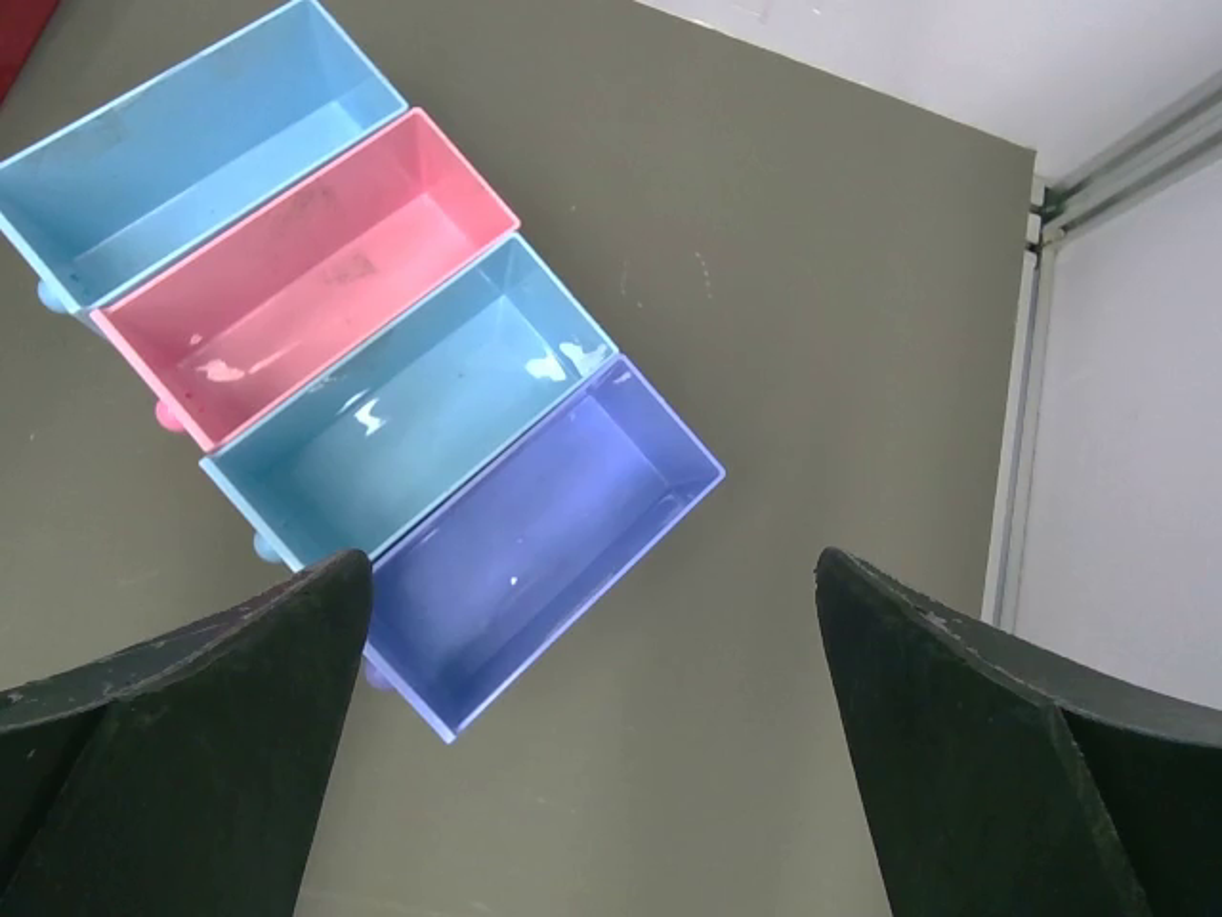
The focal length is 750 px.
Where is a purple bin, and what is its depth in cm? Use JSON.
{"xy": [524, 549], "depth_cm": 38.7}
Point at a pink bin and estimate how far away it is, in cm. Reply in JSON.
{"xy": [291, 287], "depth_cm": 38.4}
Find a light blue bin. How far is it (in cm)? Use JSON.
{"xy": [363, 453], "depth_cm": 37.7}
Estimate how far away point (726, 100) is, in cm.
46.0
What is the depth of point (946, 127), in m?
0.490
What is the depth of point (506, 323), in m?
0.403
